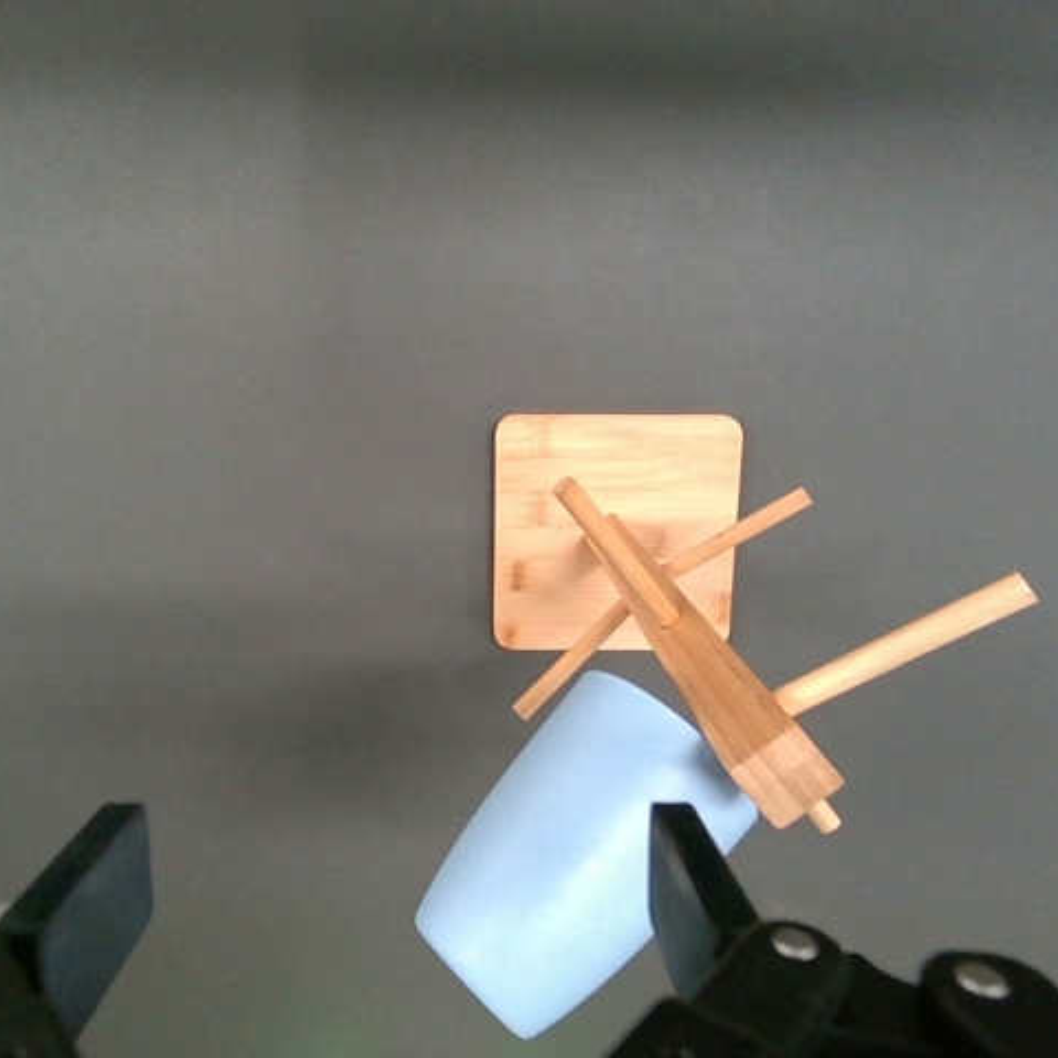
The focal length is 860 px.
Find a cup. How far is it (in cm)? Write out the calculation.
Location: (532, 913)
Edges: (461, 978), (690, 725)
Size in the image = sqrt((690 - 461)^2 + (978 - 725)^2) = 341 px
Actual size: about 10.8 cm
Depth = focal length * actual size / size in the image = 860 * 10.8 / 341 = 27.2 cm
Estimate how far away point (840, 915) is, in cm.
63.2
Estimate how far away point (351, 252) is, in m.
0.549
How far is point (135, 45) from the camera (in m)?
0.527
